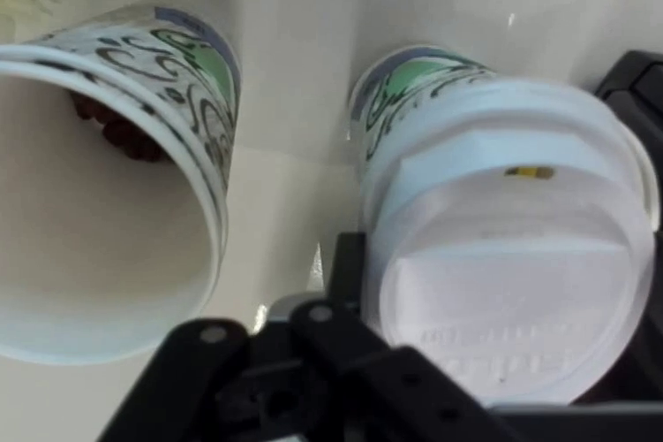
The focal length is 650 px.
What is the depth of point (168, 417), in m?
0.092
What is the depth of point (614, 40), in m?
0.282
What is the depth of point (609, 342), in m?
0.164
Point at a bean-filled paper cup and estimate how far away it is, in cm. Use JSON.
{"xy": [41, 160], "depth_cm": 22.3}
